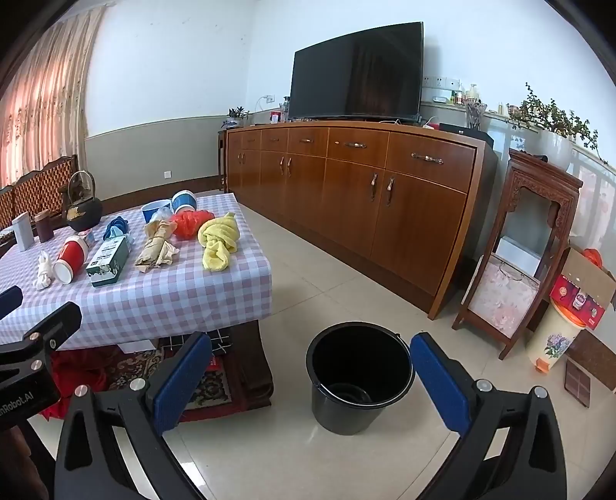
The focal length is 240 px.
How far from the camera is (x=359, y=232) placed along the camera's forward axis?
3.786 ft

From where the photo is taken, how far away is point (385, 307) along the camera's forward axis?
1.001 m

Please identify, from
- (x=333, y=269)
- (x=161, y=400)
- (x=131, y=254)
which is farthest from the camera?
(x=333, y=269)

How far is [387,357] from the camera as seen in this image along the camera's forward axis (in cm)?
55.2

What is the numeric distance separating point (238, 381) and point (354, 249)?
0.886 meters

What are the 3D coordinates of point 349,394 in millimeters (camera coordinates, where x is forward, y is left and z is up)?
(638, -119, -393)

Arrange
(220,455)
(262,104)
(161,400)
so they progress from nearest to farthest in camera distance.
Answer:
(161,400) < (220,455) < (262,104)

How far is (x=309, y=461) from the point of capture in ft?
1.440

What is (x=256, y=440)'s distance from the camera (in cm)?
47.8

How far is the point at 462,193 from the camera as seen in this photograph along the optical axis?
0.698 m

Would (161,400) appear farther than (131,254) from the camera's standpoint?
No

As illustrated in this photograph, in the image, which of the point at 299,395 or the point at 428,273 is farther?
the point at 428,273

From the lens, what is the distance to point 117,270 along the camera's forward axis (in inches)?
11.78

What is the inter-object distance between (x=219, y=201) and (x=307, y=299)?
555 mm

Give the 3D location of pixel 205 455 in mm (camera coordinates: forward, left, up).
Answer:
(412, 268, -488)

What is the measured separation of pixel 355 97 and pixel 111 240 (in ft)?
4.778

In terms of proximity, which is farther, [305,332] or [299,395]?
[305,332]

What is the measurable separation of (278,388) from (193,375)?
638mm

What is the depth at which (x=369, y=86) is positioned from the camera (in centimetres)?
107.4

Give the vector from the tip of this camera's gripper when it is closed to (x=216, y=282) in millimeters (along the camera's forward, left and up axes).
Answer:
(206, 143, 9)

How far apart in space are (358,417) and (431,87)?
153.4 cm

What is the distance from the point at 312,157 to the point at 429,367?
134.4 centimetres

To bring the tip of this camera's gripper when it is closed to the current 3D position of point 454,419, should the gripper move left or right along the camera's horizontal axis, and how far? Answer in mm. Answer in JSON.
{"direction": "right", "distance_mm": 51}

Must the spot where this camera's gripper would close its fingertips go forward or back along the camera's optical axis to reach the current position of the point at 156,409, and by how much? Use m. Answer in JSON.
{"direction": "back", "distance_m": 0.074}

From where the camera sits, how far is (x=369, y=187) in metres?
1.028

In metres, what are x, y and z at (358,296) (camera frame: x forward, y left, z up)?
(1.060, -0.219, -0.145)

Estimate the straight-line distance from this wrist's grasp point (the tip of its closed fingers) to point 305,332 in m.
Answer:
0.750
